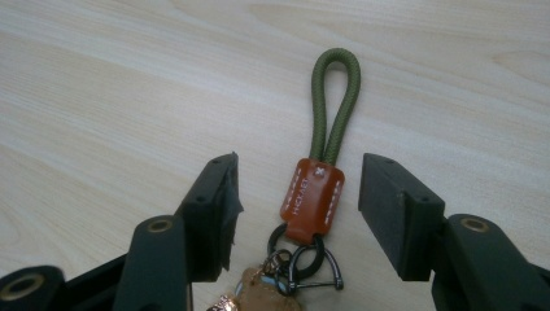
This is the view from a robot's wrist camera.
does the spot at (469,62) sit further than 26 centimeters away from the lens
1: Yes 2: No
2
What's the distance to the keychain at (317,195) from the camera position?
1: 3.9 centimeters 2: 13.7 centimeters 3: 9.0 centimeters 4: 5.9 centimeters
2
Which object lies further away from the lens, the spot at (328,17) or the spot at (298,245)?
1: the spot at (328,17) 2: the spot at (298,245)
1
